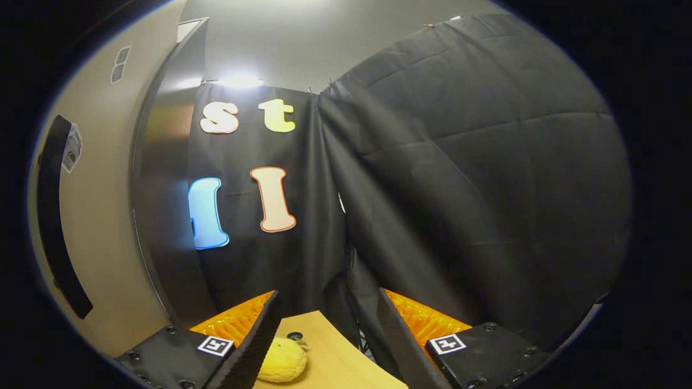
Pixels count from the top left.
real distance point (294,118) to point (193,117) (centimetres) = 57.2
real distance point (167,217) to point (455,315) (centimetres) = 87.3
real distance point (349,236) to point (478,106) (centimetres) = 84.0
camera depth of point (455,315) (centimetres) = 50.3
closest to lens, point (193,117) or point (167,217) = point (167,217)
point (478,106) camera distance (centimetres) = 49.2
